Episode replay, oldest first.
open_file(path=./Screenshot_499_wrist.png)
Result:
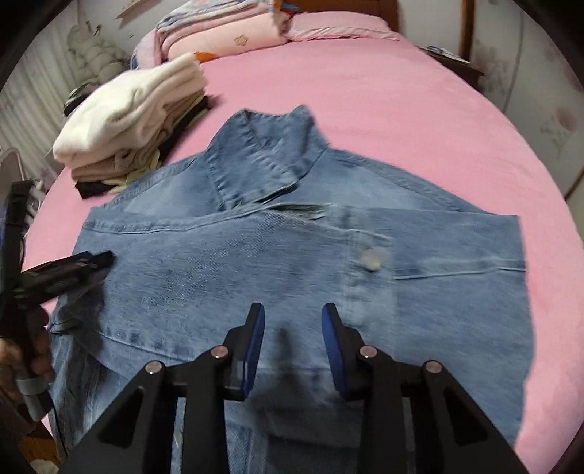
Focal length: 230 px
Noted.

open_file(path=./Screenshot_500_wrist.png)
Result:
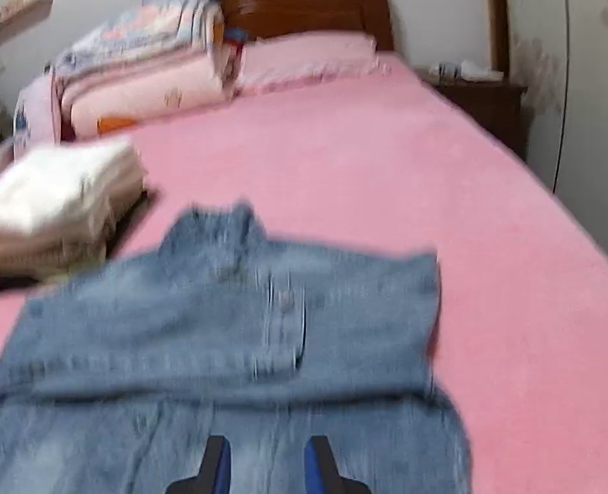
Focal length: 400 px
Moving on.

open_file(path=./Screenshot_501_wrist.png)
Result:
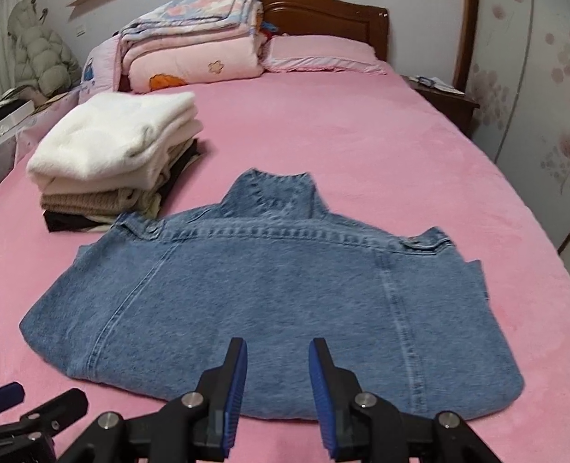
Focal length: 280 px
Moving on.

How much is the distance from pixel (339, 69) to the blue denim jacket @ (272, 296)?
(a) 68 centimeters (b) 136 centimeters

(b) 136 centimeters

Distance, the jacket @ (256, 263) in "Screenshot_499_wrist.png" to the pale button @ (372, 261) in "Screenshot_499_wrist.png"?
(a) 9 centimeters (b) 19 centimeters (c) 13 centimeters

(a) 9 centimeters

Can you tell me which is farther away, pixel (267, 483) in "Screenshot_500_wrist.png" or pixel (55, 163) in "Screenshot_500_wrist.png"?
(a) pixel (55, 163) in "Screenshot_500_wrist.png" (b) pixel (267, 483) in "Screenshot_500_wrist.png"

(a) pixel (55, 163) in "Screenshot_500_wrist.png"

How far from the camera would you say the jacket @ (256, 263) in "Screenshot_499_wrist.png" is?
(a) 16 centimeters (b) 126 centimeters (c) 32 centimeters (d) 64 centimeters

(a) 16 centimeters

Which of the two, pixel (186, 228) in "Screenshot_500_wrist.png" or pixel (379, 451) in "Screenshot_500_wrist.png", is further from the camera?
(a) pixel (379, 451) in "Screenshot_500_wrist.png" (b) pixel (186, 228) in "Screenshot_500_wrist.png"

(b) pixel (186, 228) in "Screenshot_500_wrist.png"

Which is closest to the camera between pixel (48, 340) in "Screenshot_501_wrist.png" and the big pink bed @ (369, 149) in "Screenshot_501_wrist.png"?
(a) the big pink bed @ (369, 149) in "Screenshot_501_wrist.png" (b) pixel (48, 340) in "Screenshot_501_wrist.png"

(b) pixel (48, 340) in "Screenshot_501_wrist.png"

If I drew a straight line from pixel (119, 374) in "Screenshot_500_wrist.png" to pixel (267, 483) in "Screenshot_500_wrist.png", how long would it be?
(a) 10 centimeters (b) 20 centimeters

(b) 20 centimeters

